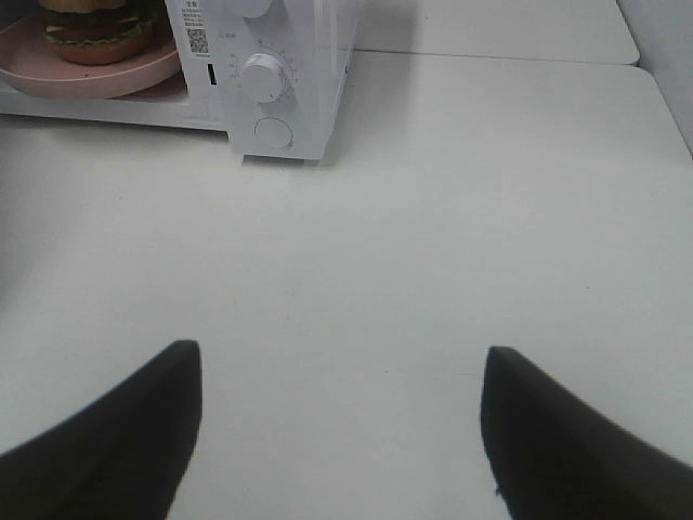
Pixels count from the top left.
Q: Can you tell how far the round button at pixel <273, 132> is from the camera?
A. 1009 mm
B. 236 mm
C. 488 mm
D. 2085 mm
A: C. 488 mm
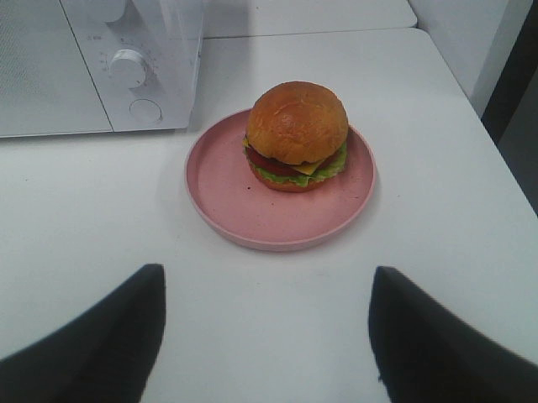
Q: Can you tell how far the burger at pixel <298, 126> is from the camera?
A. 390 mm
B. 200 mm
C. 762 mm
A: A. 390 mm
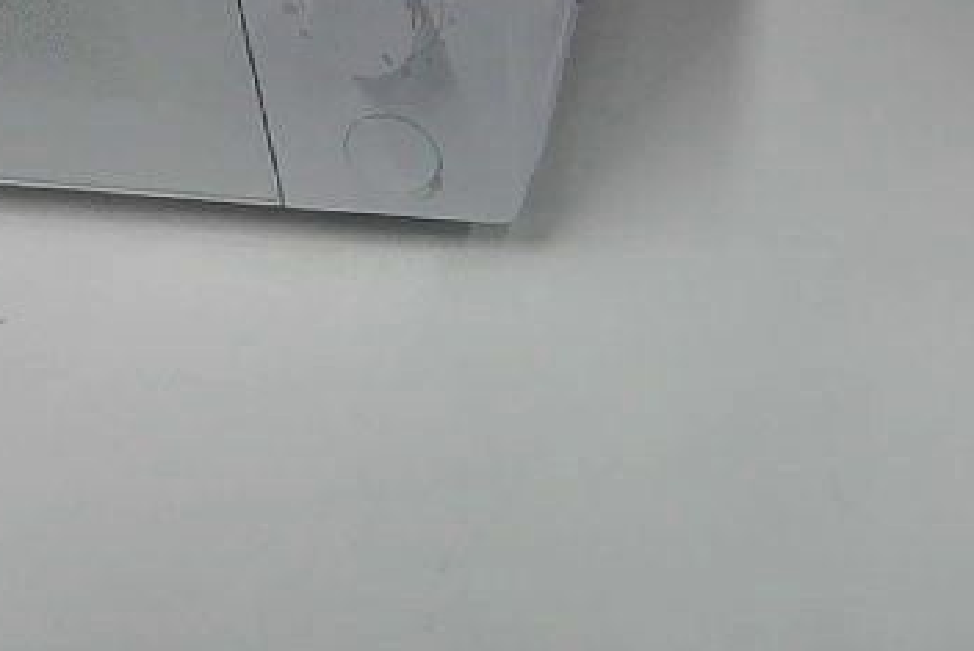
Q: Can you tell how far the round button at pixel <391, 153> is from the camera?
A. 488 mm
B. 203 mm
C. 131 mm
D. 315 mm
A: A. 488 mm
